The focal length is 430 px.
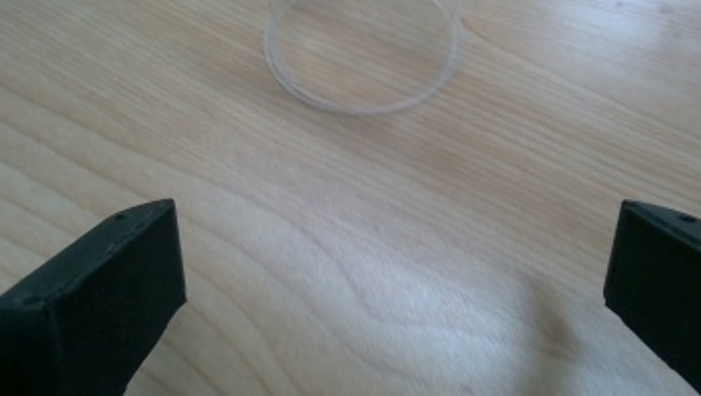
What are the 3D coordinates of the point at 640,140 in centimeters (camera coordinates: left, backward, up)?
(-8.5, -12.6, 1.7)

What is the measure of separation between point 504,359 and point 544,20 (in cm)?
11.5

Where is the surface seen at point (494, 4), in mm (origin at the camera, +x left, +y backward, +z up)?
(-52, -153, 69)

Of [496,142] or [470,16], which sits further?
[470,16]

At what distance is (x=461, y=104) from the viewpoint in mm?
134

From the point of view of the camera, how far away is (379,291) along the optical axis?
10.8 cm

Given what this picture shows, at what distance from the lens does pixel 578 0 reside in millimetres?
152

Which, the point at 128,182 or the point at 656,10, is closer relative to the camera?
the point at 128,182

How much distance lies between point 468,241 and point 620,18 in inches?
4.05

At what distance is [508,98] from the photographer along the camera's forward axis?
0.134 metres

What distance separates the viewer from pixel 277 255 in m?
0.114

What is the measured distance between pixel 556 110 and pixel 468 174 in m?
0.037

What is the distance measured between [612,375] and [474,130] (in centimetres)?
7.2

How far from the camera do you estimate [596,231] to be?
0.114 m

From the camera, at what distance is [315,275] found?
0.111 m

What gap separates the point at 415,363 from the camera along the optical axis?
101 millimetres

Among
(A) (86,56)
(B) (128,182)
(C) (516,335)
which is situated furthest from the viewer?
(A) (86,56)

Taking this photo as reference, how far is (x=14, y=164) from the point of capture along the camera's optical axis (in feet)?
0.426

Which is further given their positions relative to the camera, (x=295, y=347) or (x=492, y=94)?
(x=492, y=94)

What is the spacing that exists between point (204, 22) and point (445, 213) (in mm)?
109

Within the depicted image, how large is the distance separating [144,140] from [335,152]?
59 millimetres

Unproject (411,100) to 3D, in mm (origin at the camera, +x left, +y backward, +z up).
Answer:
(-19, -135, 31)

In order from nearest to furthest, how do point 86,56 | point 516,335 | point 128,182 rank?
1. point 516,335
2. point 128,182
3. point 86,56
